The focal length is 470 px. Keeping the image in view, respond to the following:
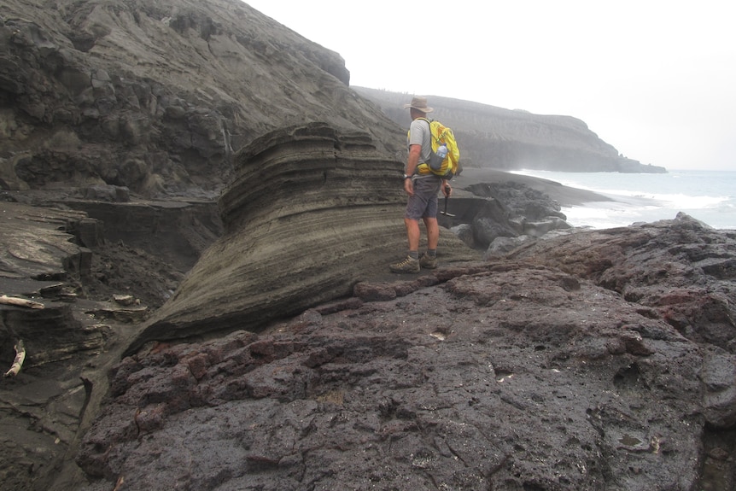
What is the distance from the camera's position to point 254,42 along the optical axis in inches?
1083

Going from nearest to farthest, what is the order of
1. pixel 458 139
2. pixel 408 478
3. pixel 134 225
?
pixel 408 478 < pixel 134 225 < pixel 458 139

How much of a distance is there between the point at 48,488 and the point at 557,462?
3163 millimetres

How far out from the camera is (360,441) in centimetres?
230

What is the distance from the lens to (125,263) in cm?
949

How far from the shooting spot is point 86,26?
18562mm

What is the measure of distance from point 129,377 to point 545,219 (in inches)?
693

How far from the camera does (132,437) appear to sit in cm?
266

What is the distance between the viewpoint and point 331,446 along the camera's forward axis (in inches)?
90.6

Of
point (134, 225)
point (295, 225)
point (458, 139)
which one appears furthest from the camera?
point (458, 139)

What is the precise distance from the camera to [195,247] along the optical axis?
1218 cm

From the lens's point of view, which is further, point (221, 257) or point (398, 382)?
point (221, 257)

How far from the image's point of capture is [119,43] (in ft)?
60.3

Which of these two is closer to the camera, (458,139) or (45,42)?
(45,42)

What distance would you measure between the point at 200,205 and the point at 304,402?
461 inches

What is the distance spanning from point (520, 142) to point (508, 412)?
3084 inches

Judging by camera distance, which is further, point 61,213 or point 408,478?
point 61,213

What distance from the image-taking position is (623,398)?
8.07ft

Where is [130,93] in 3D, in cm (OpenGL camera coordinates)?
(-779, 498, -1533)

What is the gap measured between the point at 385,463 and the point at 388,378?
0.67m

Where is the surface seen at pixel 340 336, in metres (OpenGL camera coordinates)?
(-0.19, -0.63, -3.28)

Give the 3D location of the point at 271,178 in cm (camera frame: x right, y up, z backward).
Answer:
(-102, 71, -493)

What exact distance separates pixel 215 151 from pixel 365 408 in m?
15.3
